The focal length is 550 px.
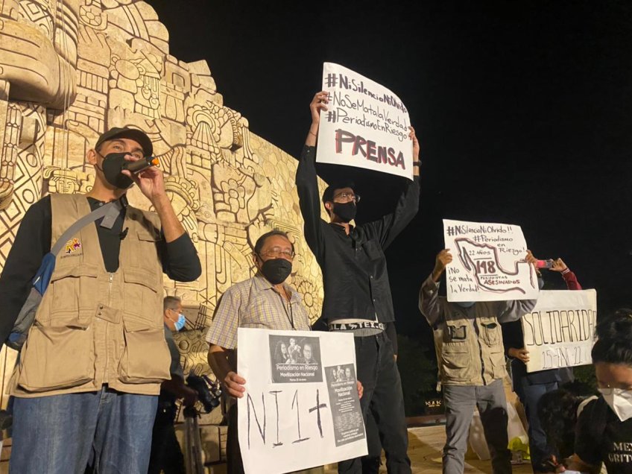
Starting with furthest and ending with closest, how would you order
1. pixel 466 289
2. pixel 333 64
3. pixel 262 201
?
pixel 262 201, pixel 466 289, pixel 333 64

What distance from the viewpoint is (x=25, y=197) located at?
570 centimetres

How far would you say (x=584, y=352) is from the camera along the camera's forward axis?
4.57 metres

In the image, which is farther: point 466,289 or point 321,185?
point 321,185

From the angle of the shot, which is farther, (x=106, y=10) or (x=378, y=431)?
(x=106, y=10)

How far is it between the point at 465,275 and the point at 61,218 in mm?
2858

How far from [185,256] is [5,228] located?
14.5ft

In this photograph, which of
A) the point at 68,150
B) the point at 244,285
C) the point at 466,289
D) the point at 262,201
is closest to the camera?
the point at 244,285

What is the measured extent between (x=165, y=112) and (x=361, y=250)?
6199mm

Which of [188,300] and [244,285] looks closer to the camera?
[244,285]

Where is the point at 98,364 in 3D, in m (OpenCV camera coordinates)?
(-0.68, 0.40, 1.72)

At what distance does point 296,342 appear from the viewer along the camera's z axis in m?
2.48

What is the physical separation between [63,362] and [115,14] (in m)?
7.66

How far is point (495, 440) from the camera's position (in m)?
3.67

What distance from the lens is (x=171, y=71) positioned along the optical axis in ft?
29.0

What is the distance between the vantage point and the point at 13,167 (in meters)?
5.27

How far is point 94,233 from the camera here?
1.88 meters

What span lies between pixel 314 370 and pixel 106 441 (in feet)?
3.34

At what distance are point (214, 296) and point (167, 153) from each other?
229cm

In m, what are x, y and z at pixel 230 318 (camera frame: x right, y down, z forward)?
(-0.42, 0.40, 2.69)

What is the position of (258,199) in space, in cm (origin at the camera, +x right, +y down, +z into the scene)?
(-108, -71, 1038)

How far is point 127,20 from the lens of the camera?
823 cm

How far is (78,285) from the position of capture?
178 cm
